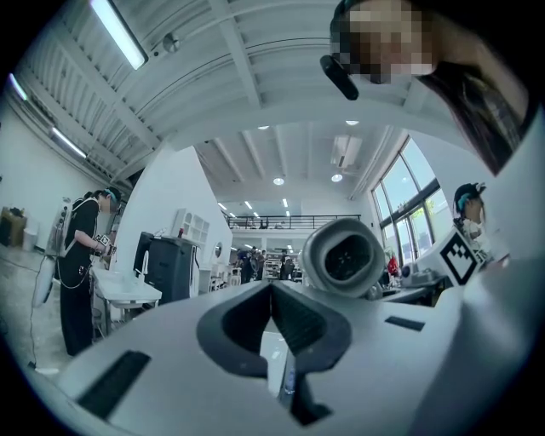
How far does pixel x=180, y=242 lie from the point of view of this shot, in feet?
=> It's roughly 4 ft from the lens.
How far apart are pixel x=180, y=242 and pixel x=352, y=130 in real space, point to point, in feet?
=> Roughly 21 ft in a straight line.
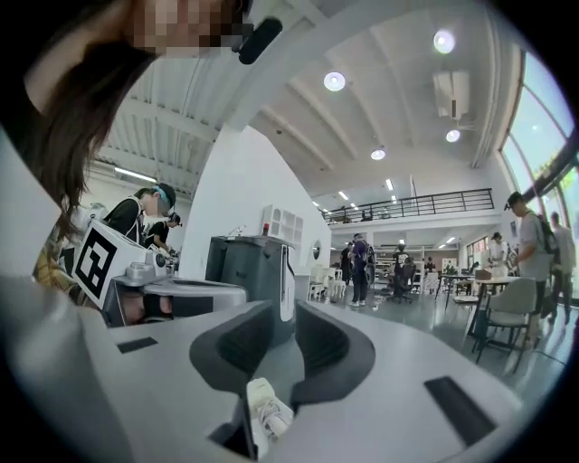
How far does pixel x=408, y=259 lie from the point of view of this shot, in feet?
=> It's roughly 9 ft from the lens.
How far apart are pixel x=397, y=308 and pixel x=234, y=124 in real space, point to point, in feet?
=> Roughly 14 ft in a straight line.
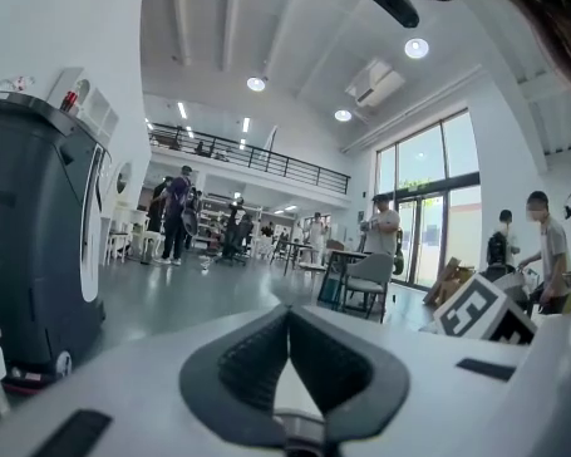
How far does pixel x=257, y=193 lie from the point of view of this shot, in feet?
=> It's roughly 21 ft from the lens.
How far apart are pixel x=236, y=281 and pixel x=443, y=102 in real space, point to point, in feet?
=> Roughly 19 ft in a straight line.
